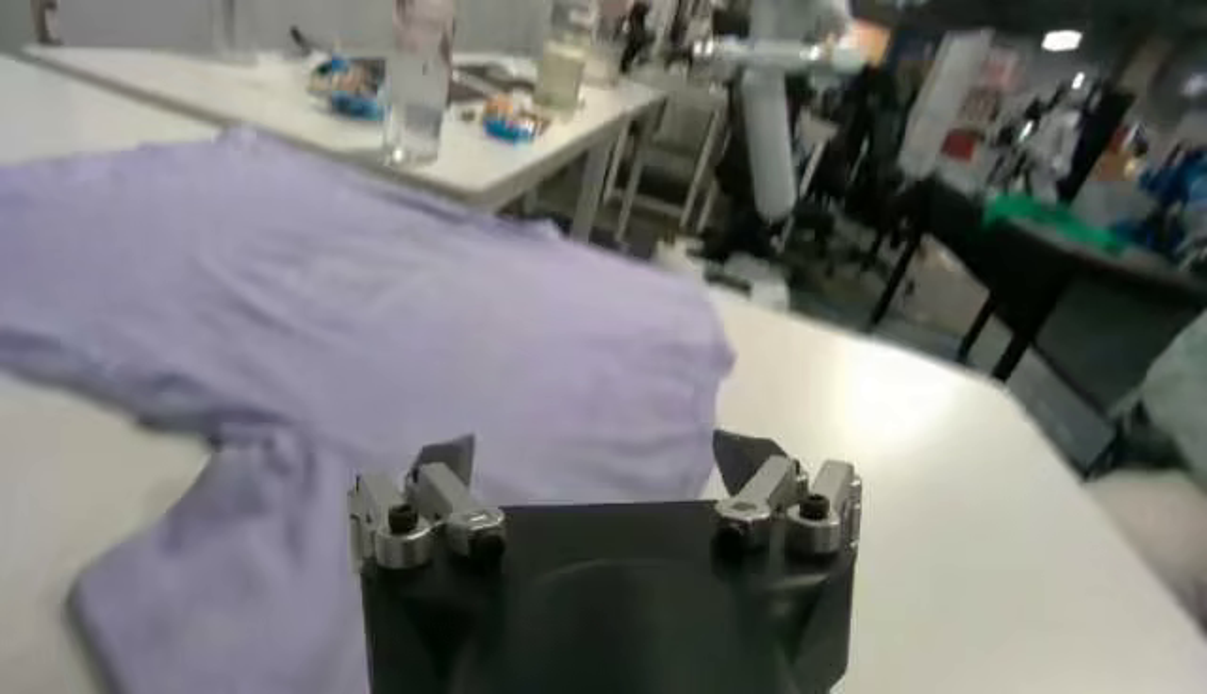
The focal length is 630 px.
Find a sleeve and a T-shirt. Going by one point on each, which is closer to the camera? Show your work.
Sleeve: pixel (210, 568), depth: about 21.4 cm
T-shirt: pixel (361, 304), depth: about 36.5 cm
Compare the depths: 21.4 < 36.5
Closer: sleeve
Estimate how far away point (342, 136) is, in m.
0.593
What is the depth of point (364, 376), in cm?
31.3
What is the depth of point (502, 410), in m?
0.315
